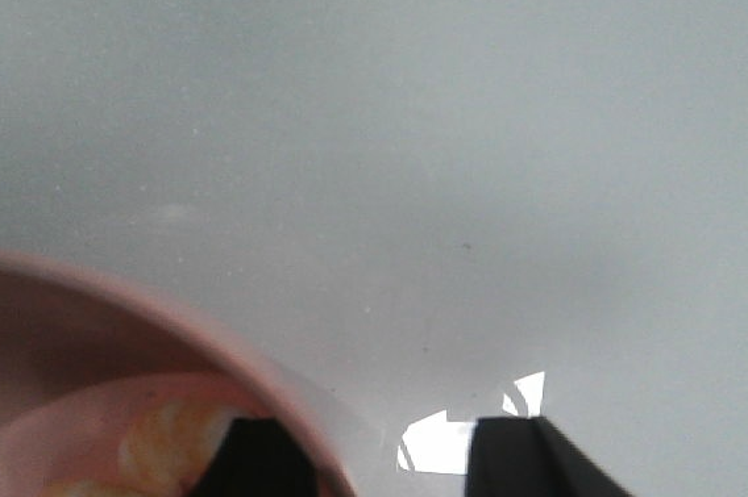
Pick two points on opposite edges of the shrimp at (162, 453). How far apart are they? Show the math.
True size ≈ 2.2 cm
Edge pixels: (135, 488), (203, 402)
Apparent size = √((203 − 135)² + (488 − 402)²) = 110 px
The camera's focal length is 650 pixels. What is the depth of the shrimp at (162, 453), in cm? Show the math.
Depth = focal length × true size ÷ apparent size = 650 × 2.2 ÷ 110 = 13.0 cm
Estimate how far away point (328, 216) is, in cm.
15.1
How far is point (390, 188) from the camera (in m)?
0.150
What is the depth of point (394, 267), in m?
0.153
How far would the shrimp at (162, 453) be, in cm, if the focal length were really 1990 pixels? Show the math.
Depth = focal length × true size ÷ apparent size = 1990 × 2.2 ÷ 110 = 39.8 cm
